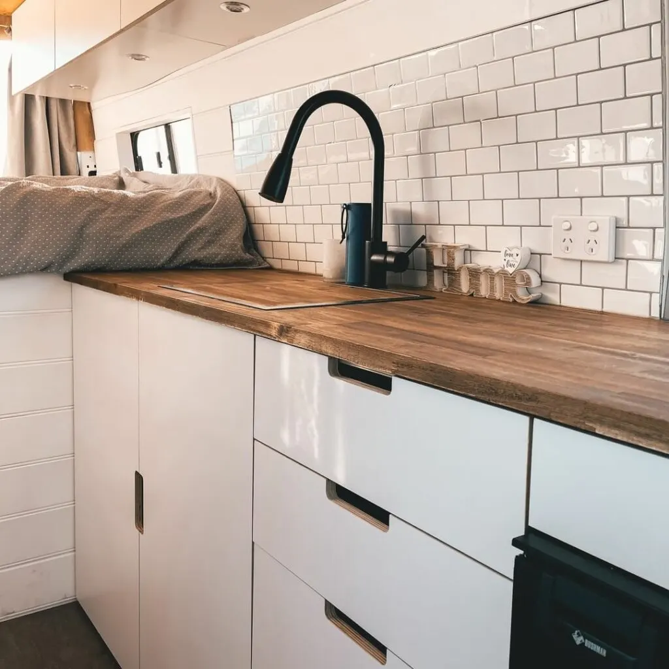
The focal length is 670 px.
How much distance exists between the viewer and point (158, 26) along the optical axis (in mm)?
2113

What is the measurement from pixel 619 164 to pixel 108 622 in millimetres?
1753

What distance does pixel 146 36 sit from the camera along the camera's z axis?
223cm

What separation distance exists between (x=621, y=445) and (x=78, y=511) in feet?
6.12

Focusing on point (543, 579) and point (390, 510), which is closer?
point (543, 579)

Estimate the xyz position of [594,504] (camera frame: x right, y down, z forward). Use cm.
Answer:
(24, 16, 63)

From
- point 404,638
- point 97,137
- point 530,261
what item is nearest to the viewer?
point 404,638

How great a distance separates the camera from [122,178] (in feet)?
9.06

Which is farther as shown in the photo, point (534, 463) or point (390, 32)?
point (390, 32)

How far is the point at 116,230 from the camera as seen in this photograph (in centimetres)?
203

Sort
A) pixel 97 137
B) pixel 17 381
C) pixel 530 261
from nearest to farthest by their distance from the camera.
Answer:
pixel 530 261
pixel 17 381
pixel 97 137

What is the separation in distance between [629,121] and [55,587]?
80.5 inches

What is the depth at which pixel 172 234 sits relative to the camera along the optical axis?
216 cm

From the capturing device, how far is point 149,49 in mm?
2406

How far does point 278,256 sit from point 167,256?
0.38m

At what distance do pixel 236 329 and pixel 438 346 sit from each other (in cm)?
46

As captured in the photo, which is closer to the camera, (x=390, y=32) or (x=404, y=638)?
(x=404, y=638)

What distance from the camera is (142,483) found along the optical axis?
5.47ft

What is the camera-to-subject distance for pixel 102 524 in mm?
1891

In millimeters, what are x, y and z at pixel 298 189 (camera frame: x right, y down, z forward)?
(-114, -465, 2133)

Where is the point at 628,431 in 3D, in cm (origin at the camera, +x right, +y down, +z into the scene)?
(26, 9, 59)

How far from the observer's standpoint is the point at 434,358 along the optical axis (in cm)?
82

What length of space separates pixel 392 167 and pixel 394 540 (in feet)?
3.76
